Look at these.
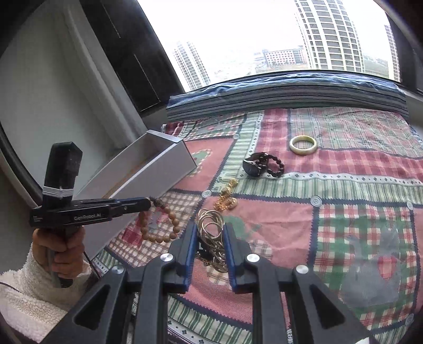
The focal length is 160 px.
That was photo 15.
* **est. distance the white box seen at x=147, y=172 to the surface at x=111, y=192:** 33cm
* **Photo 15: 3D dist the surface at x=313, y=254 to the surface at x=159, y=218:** 35cm
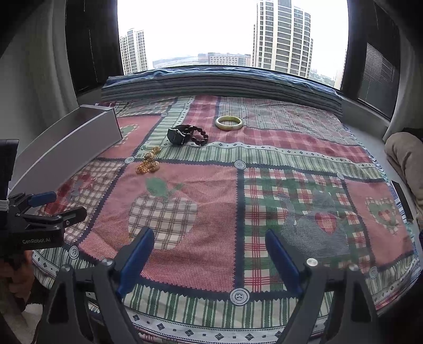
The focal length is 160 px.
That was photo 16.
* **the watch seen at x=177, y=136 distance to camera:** 36cm
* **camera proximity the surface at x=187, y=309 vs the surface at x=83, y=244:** The surface at x=187, y=309
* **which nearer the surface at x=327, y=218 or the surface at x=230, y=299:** The surface at x=230, y=299
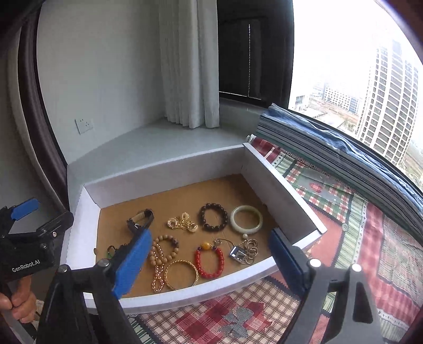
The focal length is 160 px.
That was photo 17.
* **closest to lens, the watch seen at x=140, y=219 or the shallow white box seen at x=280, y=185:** The shallow white box
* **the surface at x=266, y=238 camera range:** 33cm
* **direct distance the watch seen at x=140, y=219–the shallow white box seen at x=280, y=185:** 34cm
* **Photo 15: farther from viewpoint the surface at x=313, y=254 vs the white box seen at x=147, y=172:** The white box seen at x=147, y=172
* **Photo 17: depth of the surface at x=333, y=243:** 30cm
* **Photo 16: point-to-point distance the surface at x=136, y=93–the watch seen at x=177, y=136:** 50cm
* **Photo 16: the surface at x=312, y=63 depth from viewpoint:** 54cm
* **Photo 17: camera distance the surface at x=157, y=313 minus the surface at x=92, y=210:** -14cm
